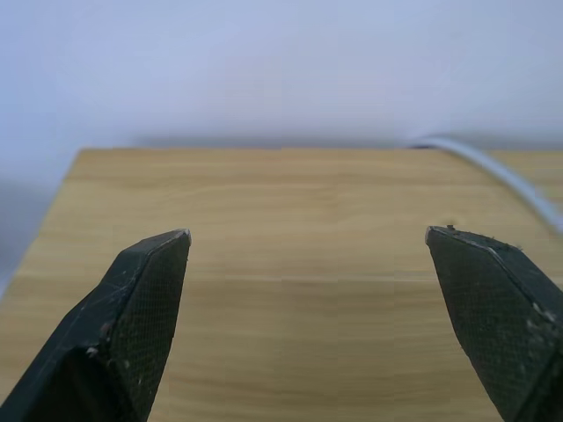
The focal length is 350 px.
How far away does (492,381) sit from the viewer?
0.228 ft

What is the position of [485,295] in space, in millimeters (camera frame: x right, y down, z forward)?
(44, 19, 74)

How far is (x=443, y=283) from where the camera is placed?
92mm

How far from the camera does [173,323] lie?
3.22 inches

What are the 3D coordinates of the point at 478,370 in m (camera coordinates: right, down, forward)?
(0.043, 0.035, 0.075)

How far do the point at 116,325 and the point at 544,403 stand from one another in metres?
0.07

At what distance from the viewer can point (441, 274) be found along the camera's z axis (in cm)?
9.3

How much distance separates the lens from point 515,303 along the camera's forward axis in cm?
6.5

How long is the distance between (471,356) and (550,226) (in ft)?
0.61

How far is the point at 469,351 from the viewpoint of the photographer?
7.8 cm

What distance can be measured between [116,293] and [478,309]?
0.247ft

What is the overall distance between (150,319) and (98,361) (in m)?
0.01

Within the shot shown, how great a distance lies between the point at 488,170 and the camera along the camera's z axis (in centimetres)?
24.6

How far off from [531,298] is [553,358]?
0.01 meters

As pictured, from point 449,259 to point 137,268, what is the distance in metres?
0.07

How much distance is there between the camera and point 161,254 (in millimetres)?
79

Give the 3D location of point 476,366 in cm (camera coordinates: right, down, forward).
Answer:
(4.3, 3.5, 7.5)

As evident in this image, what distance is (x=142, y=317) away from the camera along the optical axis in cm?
6.7
